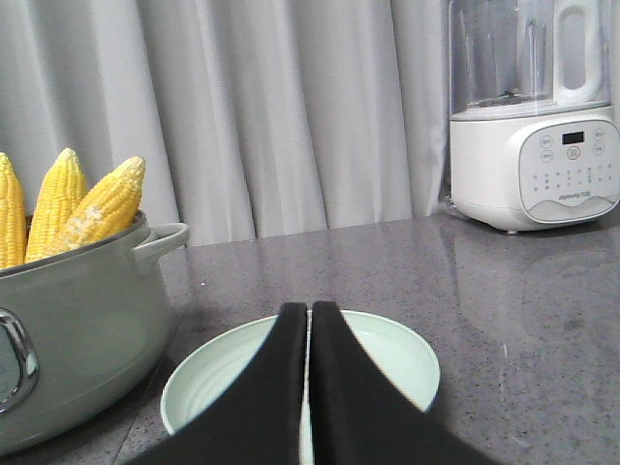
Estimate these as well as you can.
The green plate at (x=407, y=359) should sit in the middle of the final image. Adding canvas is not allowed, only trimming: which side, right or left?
Left

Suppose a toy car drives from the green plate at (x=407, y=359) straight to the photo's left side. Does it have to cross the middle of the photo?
Yes

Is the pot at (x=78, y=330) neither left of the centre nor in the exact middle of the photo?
No

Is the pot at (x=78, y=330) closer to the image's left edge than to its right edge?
Yes

